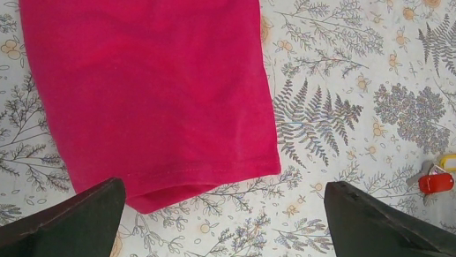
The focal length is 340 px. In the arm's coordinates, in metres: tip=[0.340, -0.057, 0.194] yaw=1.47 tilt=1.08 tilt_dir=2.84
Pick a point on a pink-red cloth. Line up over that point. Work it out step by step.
Pink-red cloth: at (142, 18)
Going straight down, the gripper lands at: (162, 193)
Offset right in the picture: about -0.023 m
Offset up in the picture: about 0.160 m
Picture right, in the arm's axes = (cos(yaw), sin(yaw)) = (cos(1.47), sin(1.47)) = (0.101, 0.995)
Picture up, in the arm's axes = (-sin(yaw), cos(yaw)) = (-0.995, 0.101)
Move = offset right * picture right + offset up * picture up = -0.023 * (0.101, 0.995) + 0.160 * (-0.995, 0.101) = (-0.162, -0.007) m
Goal = tip + move = (0.340, -0.057) + (-0.162, -0.007) = (0.178, -0.064) m
Distance to move = sqrt((-0.162)^2 + (-0.007)^2) = 0.162 m
Lined up before moving (within 0.02 m)? 0.162 >= 0.02, so no
